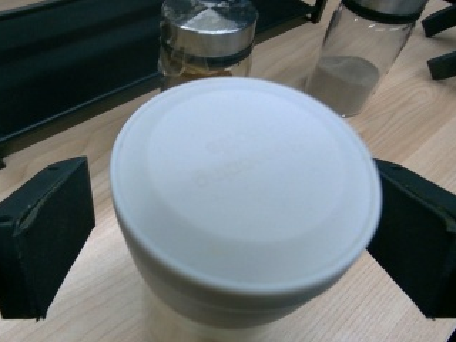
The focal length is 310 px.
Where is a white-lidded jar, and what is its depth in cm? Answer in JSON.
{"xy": [245, 207], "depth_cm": 5.7}
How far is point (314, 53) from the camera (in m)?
0.347
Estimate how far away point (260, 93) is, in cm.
7.7
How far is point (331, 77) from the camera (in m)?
0.260
